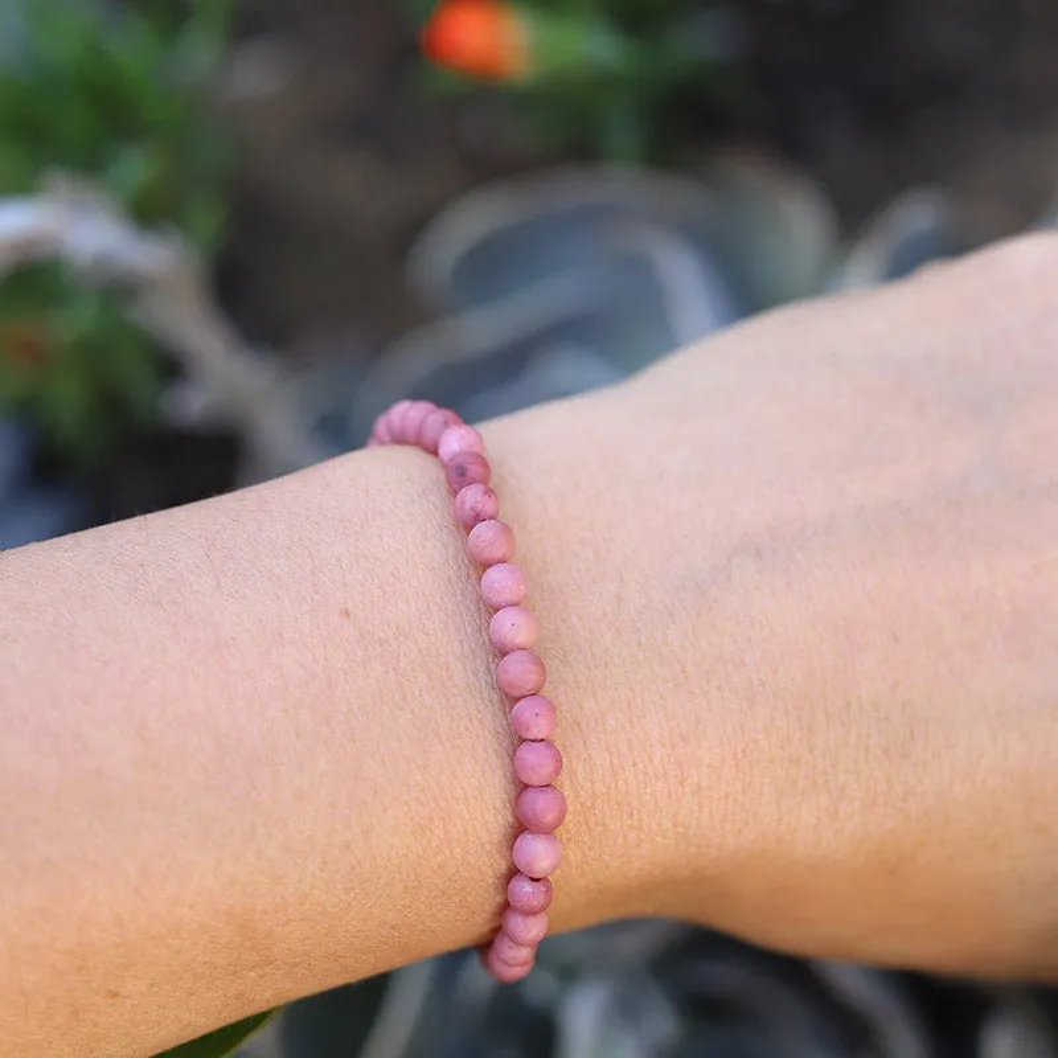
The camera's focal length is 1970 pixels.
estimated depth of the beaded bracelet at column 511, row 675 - 18.6 cm.
